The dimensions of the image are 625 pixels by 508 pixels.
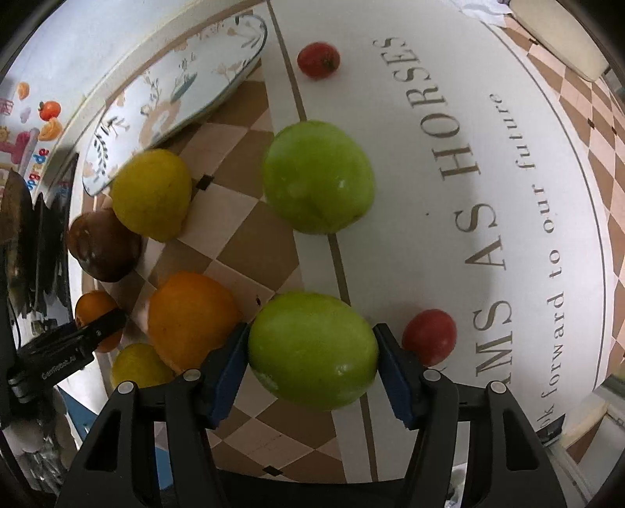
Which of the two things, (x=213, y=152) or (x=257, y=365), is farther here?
(x=213, y=152)

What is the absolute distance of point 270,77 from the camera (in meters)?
0.14

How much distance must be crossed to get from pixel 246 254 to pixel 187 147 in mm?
109

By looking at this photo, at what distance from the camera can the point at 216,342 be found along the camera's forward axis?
10.7 cm

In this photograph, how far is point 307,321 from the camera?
3.50 inches

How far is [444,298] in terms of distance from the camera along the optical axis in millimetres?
113

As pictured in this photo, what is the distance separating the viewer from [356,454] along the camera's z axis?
12.1 cm

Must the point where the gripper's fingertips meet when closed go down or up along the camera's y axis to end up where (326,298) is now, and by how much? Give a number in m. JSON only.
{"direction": "up", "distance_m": 0.023}

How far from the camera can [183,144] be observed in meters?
0.16

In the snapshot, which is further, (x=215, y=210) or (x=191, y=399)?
(x=215, y=210)

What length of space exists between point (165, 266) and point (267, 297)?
0.09 m

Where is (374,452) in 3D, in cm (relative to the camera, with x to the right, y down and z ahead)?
(4.1, 12.2, 11.8)

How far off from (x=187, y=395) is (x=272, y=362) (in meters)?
0.04

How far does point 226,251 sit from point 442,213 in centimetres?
13.0

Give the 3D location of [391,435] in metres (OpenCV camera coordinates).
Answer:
(0.049, 0.105, 0.116)

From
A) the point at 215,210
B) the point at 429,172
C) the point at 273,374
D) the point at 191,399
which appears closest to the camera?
the point at 191,399

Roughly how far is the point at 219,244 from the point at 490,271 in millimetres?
164

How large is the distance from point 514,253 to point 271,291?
0.14 m

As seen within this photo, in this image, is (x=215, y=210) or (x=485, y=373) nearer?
(x=485, y=373)

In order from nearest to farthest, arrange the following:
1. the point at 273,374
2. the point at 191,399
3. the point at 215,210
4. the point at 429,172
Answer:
the point at 191,399 → the point at 273,374 → the point at 429,172 → the point at 215,210

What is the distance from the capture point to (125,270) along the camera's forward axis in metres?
0.15

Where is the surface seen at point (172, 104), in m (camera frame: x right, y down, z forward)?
(-0.130, -0.151, 0.162)

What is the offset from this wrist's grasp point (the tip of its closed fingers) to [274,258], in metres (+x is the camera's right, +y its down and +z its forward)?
(-0.022, -0.040, 0.009)

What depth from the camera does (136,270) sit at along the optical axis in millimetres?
171

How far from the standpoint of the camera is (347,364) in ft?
0.27

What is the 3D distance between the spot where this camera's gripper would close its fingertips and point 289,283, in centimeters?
3.0

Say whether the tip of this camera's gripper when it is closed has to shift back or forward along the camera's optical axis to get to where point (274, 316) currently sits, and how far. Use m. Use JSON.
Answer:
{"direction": "back", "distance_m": 0.036}
